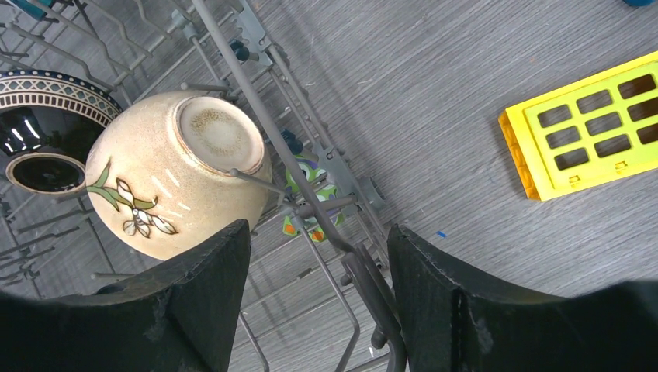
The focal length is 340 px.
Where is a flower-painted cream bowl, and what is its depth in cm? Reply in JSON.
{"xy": [167, 197], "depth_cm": 18.0}
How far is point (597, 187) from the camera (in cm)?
22.7
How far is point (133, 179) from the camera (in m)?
0.177
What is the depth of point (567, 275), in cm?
23.3
